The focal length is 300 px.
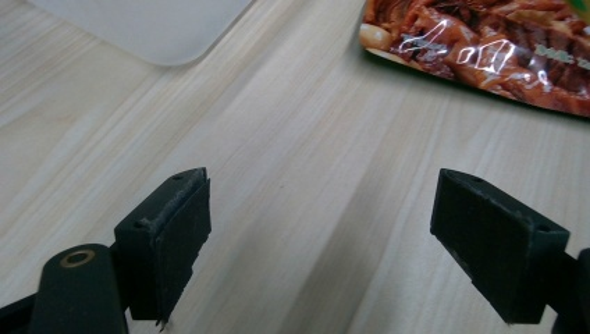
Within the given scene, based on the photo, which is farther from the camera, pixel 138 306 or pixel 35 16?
pixel 35 16

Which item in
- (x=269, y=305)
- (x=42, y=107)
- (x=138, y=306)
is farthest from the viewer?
(x=42, y=107)

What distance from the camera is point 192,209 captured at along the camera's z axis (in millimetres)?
81

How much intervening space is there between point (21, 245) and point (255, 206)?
94mm

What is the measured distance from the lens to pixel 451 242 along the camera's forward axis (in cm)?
8.7

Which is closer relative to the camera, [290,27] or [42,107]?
[42,107]

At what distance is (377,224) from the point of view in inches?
5.26

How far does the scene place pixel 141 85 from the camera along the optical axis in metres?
0.154

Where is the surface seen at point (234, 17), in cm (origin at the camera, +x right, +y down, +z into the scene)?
(-3.5, -8.6, 17.2)

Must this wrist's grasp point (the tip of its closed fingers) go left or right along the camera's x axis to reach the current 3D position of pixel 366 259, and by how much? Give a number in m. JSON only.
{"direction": "right", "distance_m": 0.021}

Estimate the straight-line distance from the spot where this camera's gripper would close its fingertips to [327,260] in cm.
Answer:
3.4

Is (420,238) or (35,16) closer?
(420,238)

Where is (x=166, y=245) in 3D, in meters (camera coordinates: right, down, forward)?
(-0.029, 0.017, 0.067)

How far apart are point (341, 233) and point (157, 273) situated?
0.272ft

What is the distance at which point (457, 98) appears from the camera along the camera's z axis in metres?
0.166

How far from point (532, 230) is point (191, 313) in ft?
0.365

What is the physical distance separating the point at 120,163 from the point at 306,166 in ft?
0.279

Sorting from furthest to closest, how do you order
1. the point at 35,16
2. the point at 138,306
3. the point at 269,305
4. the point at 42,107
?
the point at 35,16, the point at 42,107, the point at 269,305, the point at 138,306

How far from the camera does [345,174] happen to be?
0.143 meters

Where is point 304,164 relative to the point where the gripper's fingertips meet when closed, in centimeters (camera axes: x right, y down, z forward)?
(-0.5, -0.9, 3.0)

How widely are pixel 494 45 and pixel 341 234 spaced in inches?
5.24

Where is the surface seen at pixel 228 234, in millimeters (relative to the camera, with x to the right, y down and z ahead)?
(-28, 28, 127)

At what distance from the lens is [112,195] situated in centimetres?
13.0

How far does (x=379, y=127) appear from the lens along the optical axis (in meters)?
0.155

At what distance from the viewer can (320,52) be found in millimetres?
173

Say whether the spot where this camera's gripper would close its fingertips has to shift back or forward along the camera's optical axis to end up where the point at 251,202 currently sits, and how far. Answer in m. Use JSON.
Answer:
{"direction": "forward", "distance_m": 0.020}
